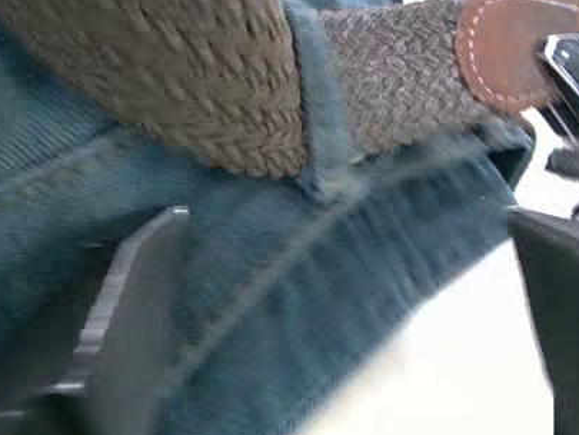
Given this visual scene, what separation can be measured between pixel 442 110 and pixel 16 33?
87 mm

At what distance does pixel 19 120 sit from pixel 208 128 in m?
0.031

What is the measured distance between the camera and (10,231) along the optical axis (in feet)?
0.282

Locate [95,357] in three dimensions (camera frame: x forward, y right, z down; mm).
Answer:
(62, -21, 15)

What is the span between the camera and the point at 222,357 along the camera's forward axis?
4.30 inches

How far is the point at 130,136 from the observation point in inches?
3.96

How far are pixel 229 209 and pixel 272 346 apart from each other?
0.030m

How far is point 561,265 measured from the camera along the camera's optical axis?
0.081 m

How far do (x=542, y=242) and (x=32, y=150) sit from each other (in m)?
0.081

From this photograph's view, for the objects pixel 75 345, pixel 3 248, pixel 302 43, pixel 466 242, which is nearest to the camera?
pixel 75 345

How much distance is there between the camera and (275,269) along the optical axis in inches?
4.70

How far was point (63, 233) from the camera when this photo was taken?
0.092m

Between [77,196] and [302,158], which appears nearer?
[77,196]

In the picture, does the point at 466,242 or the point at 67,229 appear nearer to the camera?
the point at 67,229

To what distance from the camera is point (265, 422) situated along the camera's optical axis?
111 millimetres

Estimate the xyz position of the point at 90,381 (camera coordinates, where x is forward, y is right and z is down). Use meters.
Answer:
(0.060, -0.021, 0.017)

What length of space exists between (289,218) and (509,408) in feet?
0.498

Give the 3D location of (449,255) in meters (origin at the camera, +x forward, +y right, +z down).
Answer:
(0.165, 0.047, 0.011)

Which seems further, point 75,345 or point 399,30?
point 399,30

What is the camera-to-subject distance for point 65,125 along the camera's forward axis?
94 millimetres

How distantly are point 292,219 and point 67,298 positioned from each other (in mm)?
61

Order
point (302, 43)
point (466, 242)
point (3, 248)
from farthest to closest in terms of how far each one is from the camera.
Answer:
point (466, 242) → point (302, 43) → point (3, 248)

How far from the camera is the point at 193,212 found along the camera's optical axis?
10.8 centimetres
